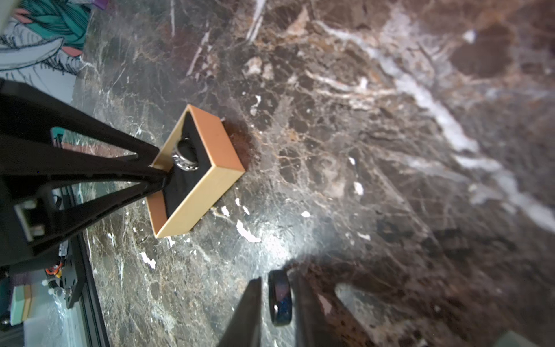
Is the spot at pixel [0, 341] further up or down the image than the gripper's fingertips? down
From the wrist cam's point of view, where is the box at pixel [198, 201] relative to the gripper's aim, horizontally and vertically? 0.049m to the left, 0.021m up
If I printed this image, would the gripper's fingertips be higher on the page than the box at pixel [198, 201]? no
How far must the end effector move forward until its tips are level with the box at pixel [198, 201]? 0.042m
